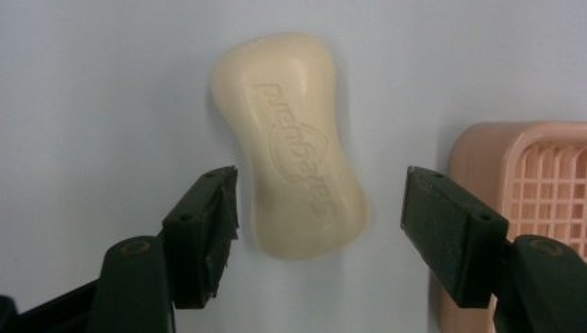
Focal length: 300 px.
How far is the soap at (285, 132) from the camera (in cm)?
12.6
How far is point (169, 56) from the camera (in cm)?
13.3
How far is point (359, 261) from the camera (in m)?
0.157
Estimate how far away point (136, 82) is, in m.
0.133
